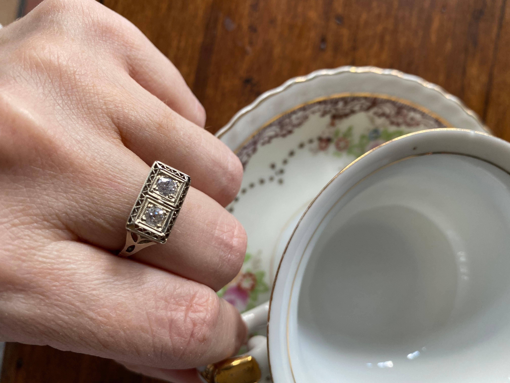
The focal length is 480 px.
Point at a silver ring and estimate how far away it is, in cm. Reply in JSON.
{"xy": [155, 208], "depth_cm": 11.3}
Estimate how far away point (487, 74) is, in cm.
18.1
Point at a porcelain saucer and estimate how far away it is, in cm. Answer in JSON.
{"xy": [316, 150], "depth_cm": 16.7}
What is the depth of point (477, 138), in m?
0.12
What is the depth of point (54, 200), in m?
0.11
